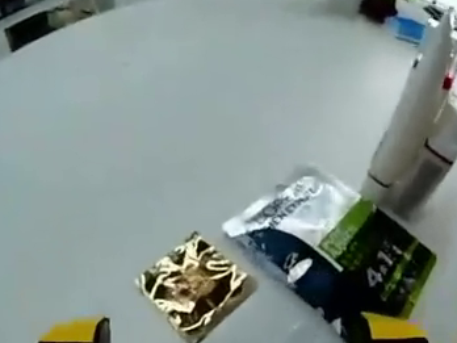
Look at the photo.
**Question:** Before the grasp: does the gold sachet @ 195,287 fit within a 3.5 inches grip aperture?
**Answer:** Yes

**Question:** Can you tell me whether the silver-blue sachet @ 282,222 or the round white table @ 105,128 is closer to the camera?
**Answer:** silver-blue sachet

